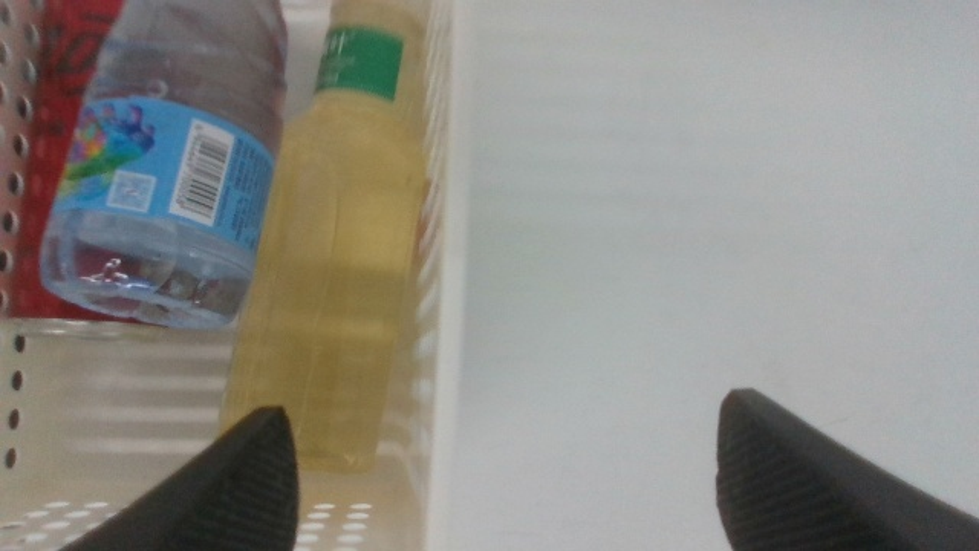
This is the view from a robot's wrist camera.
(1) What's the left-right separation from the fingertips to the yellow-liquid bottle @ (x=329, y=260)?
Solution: Left by 61 millimeters
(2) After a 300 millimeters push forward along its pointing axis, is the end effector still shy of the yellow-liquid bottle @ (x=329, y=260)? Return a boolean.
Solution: False
